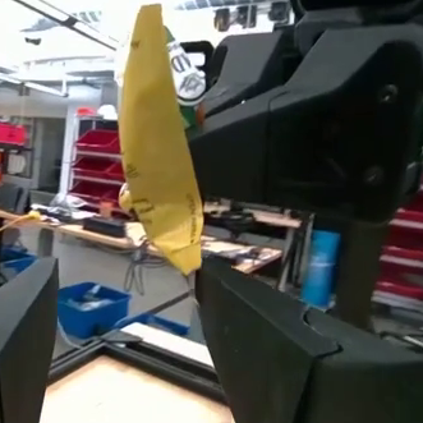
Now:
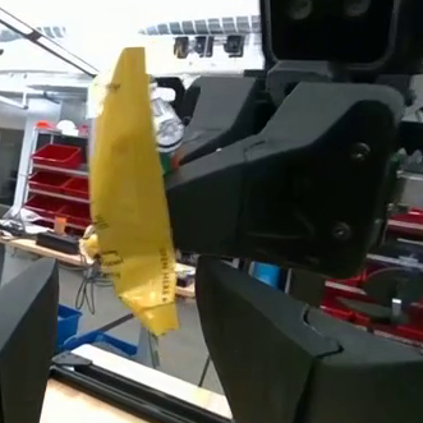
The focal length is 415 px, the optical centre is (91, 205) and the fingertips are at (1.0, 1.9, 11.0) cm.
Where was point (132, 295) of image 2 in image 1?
[163, 240]
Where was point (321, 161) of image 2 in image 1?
[349, 107]
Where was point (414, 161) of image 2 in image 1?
out of view
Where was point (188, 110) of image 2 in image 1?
[216, 69]
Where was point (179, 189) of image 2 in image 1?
[202, 140]
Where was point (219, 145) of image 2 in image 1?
[244, 97]
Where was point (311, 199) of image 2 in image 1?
[345, 145]
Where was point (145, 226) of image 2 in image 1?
[171, 173]
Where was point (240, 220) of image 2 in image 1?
[267, 168]
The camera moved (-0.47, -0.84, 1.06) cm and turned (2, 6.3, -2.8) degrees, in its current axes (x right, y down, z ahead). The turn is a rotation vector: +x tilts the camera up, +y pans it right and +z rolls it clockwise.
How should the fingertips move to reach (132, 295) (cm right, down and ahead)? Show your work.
In image 1: (163, 240)
Lens distortion: small
Corrected for the turn = (163, 240) rotated by (-2, -6.3, 2.8) degrees = (115, 256)
Parallax in y = 256 - 295 = -39 px
Pixels from centre = 256 - 205 = 51 px
Depth = (focal length × move down - pixels from centre × move ahead) / parallax = (415 × (-0.84) - 51 × 1.06) / (-39) = (-348.6 - 54.06) / (-39) = -402.66 / (-39) = 10.3 cm
Right of the camera = (x - centre x) × depth / focal length = (132 - 91) × 10.3 / 415 = 1.0 cm
Down from the camera = (y - centre y) × depth / focal length = (295 - 205) × 10.3 / 415 = 2.2 cm
Offset = (right, down, depth) - fingertips = (1.0, 2.2, 10.3) - (1.0, 1.9, 11.0) = (0.0, 0.3, -0.7) cm
Between the fingers? yes
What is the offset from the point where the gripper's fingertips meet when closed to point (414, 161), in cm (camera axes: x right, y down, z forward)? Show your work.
In image 1: out of view, so can't triangulate
Depth by eye ≈ 12.4 cm
Right of the camera = (x - centre x) × depth / focal length = (414 - 91) × 12.4 / 415 = 9.7 cm
Down from the camera = (y - centre y) × depth / focal length = (161 - 205) × 12.4 / 415 = -1.3 cm
Offset = (right, down, depth) - fingertips = (9.7, -1.3, 12.4) - (1.0, 1.9, 11.0) = (8.7, -3.2, 1.4) cm
Between the fingers? no
